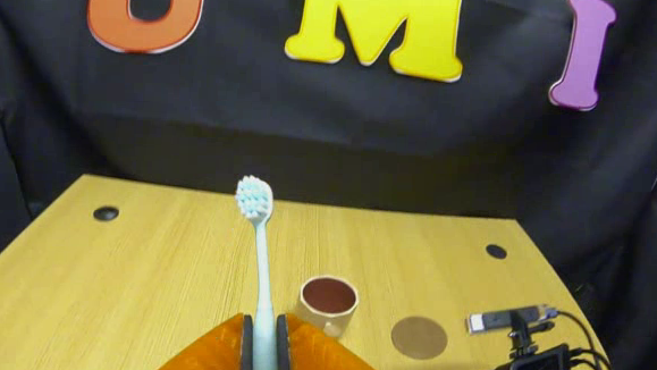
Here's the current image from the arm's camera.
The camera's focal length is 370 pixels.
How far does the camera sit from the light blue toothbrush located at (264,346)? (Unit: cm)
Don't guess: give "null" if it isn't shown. 12.8 cm
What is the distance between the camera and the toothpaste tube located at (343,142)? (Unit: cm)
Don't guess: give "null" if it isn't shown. null
